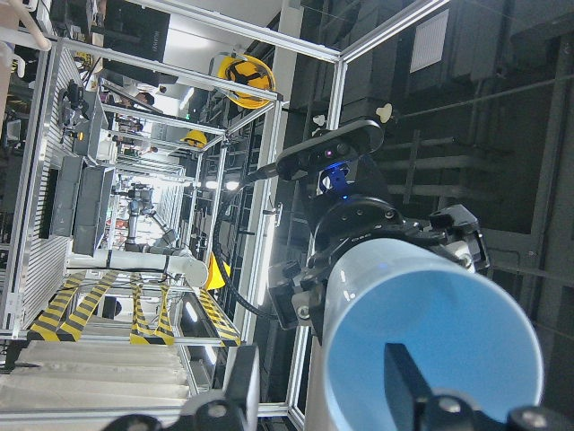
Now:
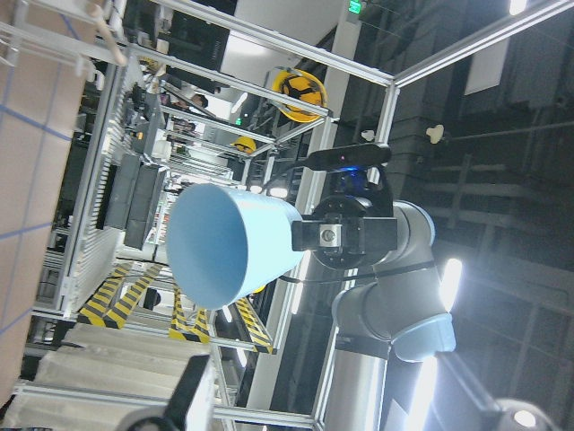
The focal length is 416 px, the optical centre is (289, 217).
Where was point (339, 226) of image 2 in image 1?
moved
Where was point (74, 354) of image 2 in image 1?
[30, 374]
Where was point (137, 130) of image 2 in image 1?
[77, 130]
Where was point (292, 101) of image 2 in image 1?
[240, 87]
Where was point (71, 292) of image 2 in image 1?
[18, 308]
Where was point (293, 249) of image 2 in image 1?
moved
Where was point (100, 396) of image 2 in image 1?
[62, 415]
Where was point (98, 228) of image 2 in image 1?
[42, 238]
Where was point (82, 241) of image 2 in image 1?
[25, 253]
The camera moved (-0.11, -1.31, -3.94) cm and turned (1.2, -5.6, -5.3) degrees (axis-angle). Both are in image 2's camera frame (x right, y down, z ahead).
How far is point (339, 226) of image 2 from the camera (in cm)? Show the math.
Match in image 1: it moved, so can't triangulate
Depth ≈ 33.0 cm
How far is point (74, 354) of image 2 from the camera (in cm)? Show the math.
Match in image 1: (30, 374)
Lens distortion: small
Without the rotation = (30, 374) rotated by (-1.2, 5.6, 5.3) degrees = (69, 353)
Shift in x = 69 - 74 = -5 px, too small to triangulate
Depth ≈ 269.6 cm
